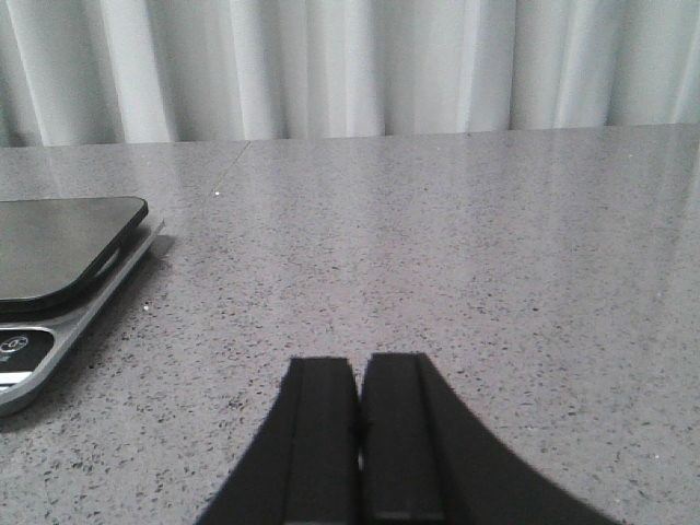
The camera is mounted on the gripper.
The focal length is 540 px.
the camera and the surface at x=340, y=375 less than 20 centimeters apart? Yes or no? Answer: Yes
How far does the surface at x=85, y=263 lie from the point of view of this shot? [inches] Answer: 11.7 inches
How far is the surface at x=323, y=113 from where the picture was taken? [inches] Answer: 27.5 inches
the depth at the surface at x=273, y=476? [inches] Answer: 2.8 inches
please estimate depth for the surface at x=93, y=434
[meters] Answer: 0.228 meters
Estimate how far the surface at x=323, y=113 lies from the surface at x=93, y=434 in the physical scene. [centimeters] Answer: 53.9 centimeters
